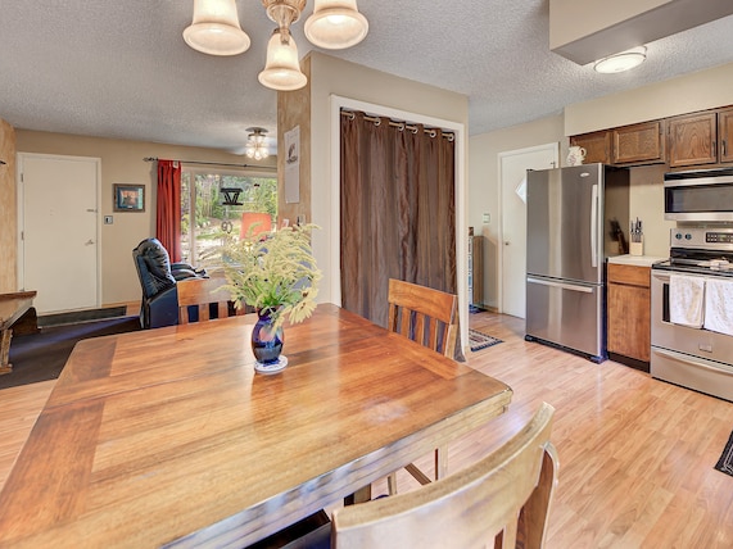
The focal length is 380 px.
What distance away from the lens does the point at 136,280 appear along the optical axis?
5.64 metres

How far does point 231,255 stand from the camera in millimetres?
1120

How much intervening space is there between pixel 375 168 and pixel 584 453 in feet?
7.73

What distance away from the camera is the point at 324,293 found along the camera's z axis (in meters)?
2.83

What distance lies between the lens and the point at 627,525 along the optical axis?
1579 mm

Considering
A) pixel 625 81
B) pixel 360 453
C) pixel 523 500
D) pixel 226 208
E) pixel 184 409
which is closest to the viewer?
pixel 523 500

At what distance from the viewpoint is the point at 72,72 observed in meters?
3.06

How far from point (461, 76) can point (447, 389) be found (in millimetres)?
2987

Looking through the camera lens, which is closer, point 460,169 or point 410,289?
point 410,289

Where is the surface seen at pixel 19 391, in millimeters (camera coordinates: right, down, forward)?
(-2604, 882, 2778)

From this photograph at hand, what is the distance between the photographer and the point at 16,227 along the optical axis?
4.84m

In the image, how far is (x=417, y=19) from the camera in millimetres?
2305

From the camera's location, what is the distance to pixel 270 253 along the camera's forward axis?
1.13m

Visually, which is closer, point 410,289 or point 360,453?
point 360,453

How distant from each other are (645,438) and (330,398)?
2.19m

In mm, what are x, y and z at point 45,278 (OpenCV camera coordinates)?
(-4375, 61, 5049)

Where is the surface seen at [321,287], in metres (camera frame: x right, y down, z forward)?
(-0.34, 0.10, 2.82)

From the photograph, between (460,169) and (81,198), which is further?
(81,198)

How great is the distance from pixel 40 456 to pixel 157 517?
1.12 ft

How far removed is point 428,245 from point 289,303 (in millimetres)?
2476

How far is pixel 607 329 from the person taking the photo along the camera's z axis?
3.41 meters

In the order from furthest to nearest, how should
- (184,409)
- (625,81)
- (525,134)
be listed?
(525,134) → (625,81) → (184,409)

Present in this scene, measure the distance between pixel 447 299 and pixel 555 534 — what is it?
104cm
